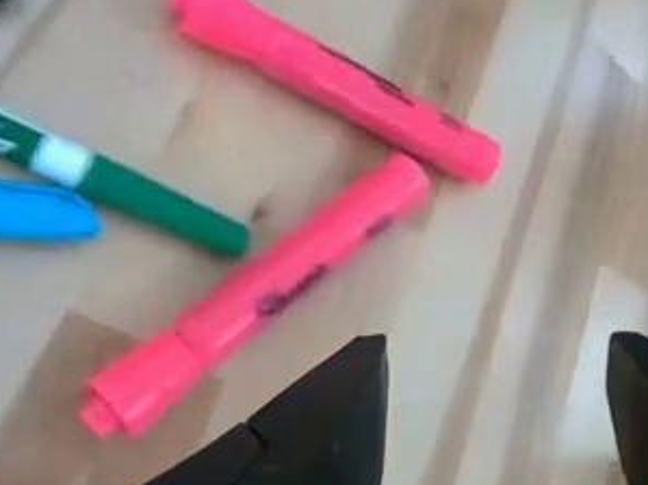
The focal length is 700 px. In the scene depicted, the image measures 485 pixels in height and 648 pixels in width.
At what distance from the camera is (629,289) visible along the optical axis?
1.001 feet

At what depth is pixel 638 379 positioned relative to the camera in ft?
0.286

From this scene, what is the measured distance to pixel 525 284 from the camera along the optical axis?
27.7 centimetres

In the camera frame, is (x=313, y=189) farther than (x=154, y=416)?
Yes

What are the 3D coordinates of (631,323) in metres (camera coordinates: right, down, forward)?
(0.140, 0.037, 0.302)

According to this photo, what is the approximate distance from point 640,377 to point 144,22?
0.597 feet

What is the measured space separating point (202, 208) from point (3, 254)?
0.165ft

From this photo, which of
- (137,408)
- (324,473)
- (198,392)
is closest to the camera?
(324,473)

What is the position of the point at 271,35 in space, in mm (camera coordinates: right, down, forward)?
(-15, -63, 221)

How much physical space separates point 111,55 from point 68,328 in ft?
0.256

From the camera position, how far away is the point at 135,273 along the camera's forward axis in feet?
0.672

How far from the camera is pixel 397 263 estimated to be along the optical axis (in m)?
0.250

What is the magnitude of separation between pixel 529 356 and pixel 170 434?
143 millimetres

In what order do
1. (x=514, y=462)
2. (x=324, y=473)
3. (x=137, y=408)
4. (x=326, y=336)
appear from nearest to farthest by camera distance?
(x=324, y=473), (x=137, y=408), (x=326, y=336), (x=514, y=462)

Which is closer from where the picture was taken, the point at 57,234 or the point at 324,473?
the point at 324,473

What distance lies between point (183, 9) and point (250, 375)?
0.111 meters

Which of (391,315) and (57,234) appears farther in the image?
(391,315)

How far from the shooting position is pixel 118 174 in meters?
0.196

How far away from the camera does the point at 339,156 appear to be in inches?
9.50

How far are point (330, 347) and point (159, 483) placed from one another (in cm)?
16.5

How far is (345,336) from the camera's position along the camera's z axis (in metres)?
0.232

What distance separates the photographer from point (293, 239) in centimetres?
21.6

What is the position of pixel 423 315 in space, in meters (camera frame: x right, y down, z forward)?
(0.037, 0.026, 0.253)
